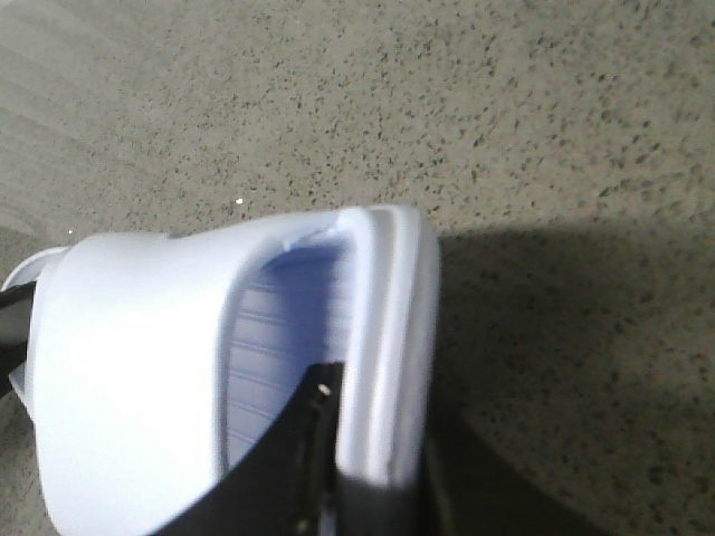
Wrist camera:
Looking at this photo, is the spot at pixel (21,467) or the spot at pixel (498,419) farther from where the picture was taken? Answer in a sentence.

My answer is the spot at pixel (21,467).

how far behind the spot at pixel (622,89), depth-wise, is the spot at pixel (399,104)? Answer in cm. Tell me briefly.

5.9 cm more distance.

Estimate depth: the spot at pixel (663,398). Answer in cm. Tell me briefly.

Depth: 14.2 cm.

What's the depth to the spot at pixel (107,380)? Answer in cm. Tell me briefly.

14.1 cm.

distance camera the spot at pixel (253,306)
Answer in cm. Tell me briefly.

Roughly 15.2 cm from the viewpoint.

